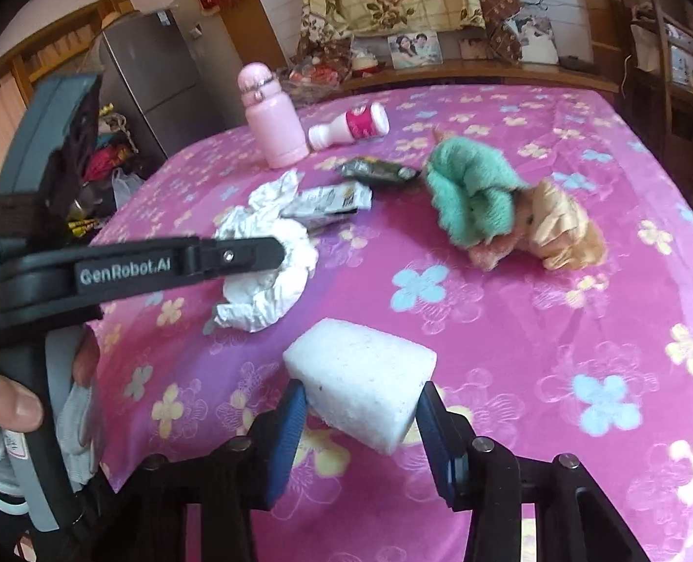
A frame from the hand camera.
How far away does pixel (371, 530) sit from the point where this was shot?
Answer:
95 millimeters or so.
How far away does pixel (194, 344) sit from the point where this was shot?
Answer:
213 millimeters or so.
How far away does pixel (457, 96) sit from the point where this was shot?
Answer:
480 millimeters or so.
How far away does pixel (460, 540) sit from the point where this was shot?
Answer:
80 millimeters or so.
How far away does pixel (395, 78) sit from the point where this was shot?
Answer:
1151 millimeters or so.
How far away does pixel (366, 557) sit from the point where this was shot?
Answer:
86 millimeters or so.
